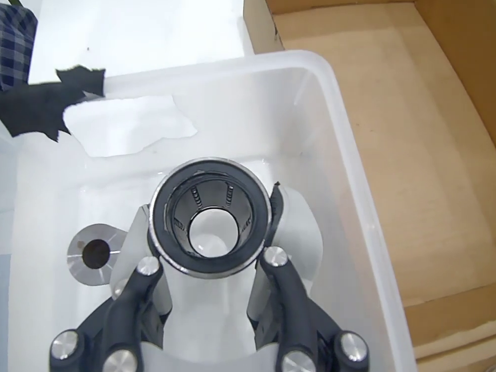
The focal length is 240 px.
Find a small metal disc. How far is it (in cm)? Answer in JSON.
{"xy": [94, 248], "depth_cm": 14.7}
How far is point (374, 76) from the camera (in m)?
0.22
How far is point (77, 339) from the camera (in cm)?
6.8
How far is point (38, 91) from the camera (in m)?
0.12
